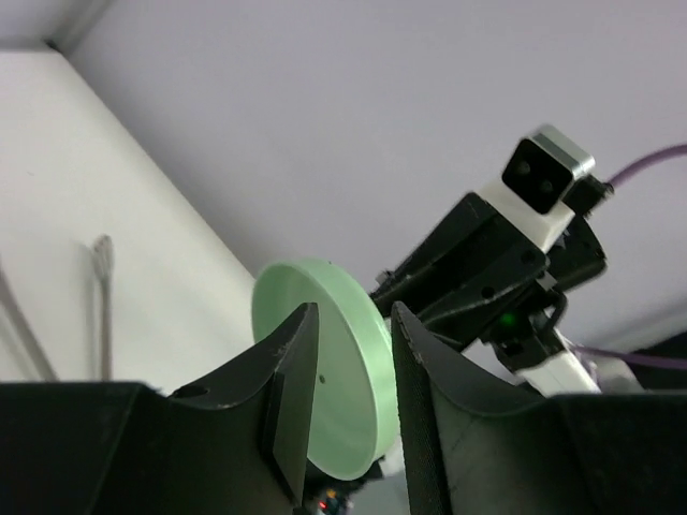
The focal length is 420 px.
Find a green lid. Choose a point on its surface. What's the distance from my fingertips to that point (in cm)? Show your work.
Where the fingertips would meet: at (351, 312), depth ≈ 14.9 cm
Green lid: at (354, 426), depth ≈ 19.9 cm
Forward = object depth − fingertip depth = 19.9 − 14.9 = 5.0 cm
Right of the fingertips ≈ 0.2 cm
Down from the fingertips ≈ 6.1 cm
Straight-line distance = √(forward² + right² + down²) = √(5.0² + 0.2² + 6.1²) = 7.9 cm
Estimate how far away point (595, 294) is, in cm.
75.0
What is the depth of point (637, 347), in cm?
74.8
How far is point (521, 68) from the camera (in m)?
0.615
